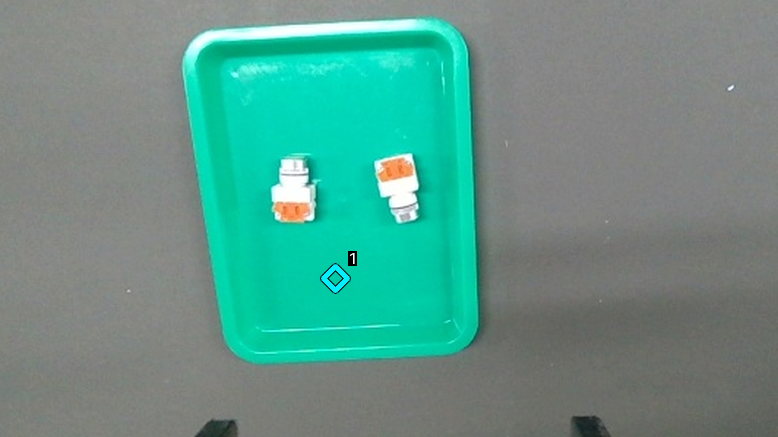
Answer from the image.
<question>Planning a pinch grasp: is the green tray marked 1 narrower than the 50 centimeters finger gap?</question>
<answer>yes</answer>
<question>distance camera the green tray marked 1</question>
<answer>I'd say 59.8 centimeters.</answer>
